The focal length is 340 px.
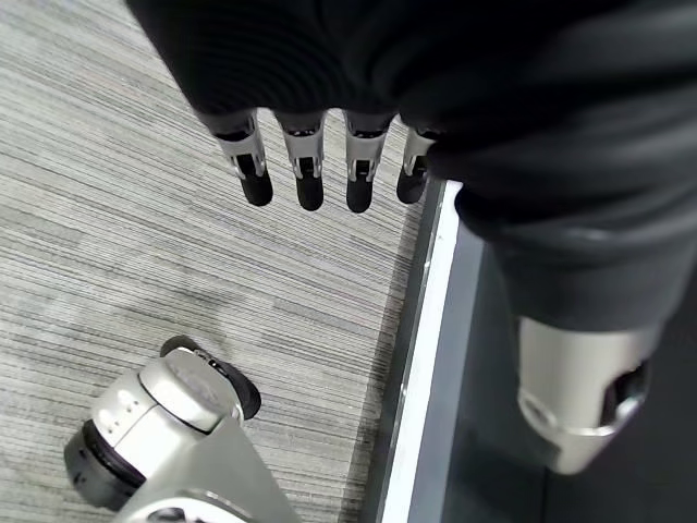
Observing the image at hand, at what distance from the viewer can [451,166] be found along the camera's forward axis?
6.0cm

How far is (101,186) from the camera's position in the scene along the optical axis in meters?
0.563

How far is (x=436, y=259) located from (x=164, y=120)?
54.7 centimetres

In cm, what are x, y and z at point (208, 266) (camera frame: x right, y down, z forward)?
(-26.4, -2.6, 61.3)

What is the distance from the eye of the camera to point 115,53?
597 millimetres

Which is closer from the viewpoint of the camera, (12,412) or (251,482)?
(251,482)

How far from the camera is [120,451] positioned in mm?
239

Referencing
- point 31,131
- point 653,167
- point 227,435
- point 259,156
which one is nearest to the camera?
point 653,167

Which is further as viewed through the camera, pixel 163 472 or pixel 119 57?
pixel 119 57

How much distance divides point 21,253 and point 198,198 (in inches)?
10.46

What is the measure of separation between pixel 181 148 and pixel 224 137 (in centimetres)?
60.4

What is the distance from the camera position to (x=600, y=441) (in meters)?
0.079

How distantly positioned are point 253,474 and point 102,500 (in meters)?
0.134

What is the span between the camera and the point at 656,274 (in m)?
0.050

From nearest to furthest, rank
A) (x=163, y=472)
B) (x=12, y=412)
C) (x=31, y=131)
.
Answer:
(x=163, y=472) → (x=12, y=412) → (x=31, y=131)

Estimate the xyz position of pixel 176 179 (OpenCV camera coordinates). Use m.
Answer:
(-0.318, -0.181, 0.610)

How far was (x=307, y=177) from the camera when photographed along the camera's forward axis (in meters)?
0.174

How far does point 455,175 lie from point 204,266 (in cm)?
61.9

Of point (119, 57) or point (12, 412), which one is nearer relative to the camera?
point (12, 412)

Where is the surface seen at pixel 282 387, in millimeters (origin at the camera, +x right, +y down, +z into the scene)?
(-136, 199, 637)

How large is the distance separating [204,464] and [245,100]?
0.189m

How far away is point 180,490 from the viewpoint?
15.5 centimetres

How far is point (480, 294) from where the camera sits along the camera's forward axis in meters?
0.637
